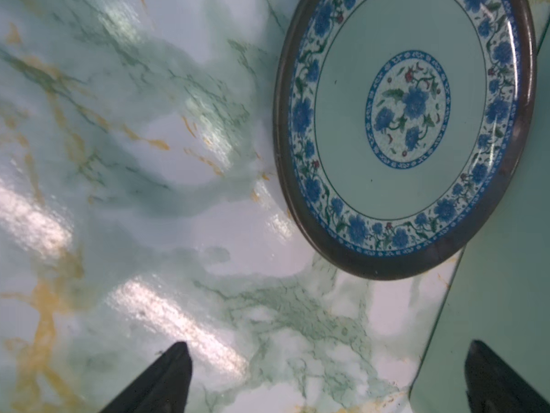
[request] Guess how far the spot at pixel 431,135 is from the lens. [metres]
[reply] 0.152 m
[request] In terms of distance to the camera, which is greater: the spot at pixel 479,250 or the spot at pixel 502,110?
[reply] the spot at pixel 479,250
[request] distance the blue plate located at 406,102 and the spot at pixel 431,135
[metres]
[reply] 0.025 m
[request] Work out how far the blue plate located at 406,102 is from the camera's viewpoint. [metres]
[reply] 0.141 m
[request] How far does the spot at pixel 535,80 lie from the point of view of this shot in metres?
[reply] 0.146 m
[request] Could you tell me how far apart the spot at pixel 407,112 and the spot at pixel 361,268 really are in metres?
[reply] 0.076 m
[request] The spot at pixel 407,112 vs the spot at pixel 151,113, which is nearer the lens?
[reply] the spot at pixel 151,113
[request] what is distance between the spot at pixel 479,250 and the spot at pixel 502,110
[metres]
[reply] 0.084 m
